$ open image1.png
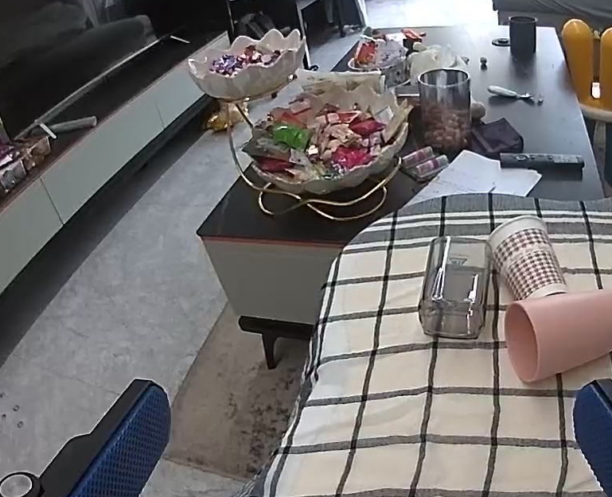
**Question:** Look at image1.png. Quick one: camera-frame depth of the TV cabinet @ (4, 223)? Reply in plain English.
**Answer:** The TV cabinet @ (4, 223) sits about 126.4 cm away.

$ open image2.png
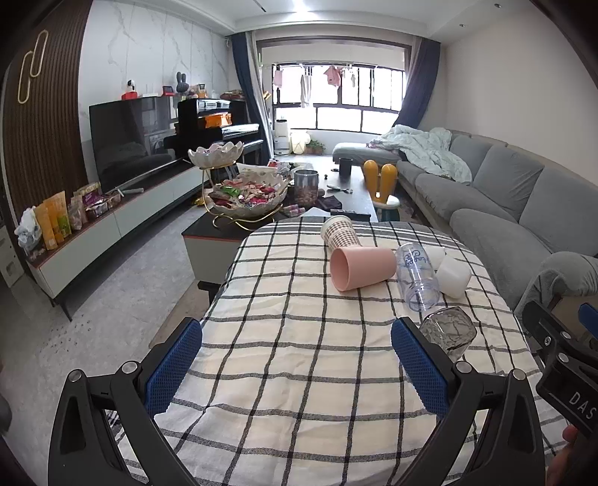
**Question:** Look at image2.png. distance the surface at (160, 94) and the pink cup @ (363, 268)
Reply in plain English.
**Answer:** They're about 241.4 cm apart.

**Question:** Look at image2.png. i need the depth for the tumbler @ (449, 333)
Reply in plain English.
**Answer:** About 19.8 cm.

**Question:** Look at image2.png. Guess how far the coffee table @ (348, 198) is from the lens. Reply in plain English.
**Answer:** Approximately 102.0 cm.

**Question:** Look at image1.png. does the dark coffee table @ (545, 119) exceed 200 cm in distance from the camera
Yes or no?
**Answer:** no

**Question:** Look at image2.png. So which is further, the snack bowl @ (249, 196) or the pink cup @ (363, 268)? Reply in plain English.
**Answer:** That's the snack bowl.

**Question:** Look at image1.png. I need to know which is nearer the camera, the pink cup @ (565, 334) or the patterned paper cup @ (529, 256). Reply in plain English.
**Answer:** The closer one is the pink cup.

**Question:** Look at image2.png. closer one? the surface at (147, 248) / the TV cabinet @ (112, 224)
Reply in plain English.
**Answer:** Should be the TV cabinet @ (112, 224).

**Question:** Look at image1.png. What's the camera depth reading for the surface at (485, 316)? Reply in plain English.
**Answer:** The camera is 45.2 cm from the surface at (485, 316).

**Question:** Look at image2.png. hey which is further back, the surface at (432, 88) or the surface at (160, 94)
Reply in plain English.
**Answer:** The surface at (432, 88), I'd say.

